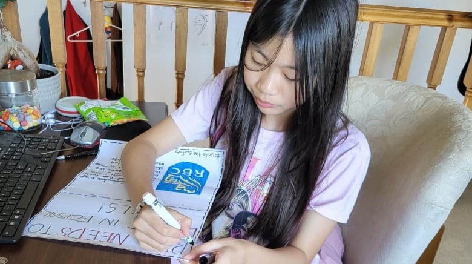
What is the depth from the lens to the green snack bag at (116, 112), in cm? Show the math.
Edges: (75, 105), (147, 120)
Actual span across the view ~ 19.9 cm
Apparent span = sqrt((147 - 75)**2 + (120 - 105)**2) = 74 px
Focal length ~ 380 px
Depth = focal length * actual span / apparent span = 380 * 19.9 / 74 = 102.2 cm
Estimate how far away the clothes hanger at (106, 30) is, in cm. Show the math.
Edges: (67, 34), (119, 32)
Actual span across the view ~ 33.9 cm
Apparent span = sqrt((119 - 67)**2 + (34 - 32)**2) = 52 px
Depth = focal length * actual span / apparent span = 380 * 33.9 / 52 = 247.7 cm
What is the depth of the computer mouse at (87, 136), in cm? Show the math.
Edges: (71, 133), (103, 133)
Actual span across the view ~ 7.5 cm
Apparent span = 103 - 71 = 32 px
Depth = focal length * actual span / apparent span = 380 * 7.5 / 32 = 89.1 cm
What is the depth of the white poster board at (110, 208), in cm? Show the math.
Edges: (37, 212), (198, 236)
Actual span across the view ~ 29.9 cm
Apparent span = sqrt((198 - 37)**2 + (236 - 212)**2) = 163 px
Depth = focal length * actual span / apparent span = 380 * 29.9 / 163 = 69.7 cm
